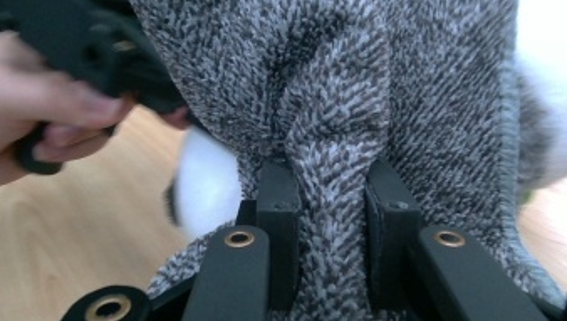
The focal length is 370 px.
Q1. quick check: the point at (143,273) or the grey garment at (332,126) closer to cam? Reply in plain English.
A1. Between the point at (143,273) and the grey garment at (332,126), the one closer to the camera is the grey garment at (332,126).

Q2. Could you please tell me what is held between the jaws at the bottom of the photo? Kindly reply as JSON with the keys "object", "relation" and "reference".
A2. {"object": "grey speckled cloth", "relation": "between", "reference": "black gripper jaws"}

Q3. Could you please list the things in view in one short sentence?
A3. There is a grey speckled cloth, a pair of black gripper jaws, a hand holding a black device, some blurry white shapes and a light wooden surface.

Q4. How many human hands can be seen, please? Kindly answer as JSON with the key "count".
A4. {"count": 1}

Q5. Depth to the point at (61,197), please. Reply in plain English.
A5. The point at (61,197) lies at roughly 313 millimetres from the camera.

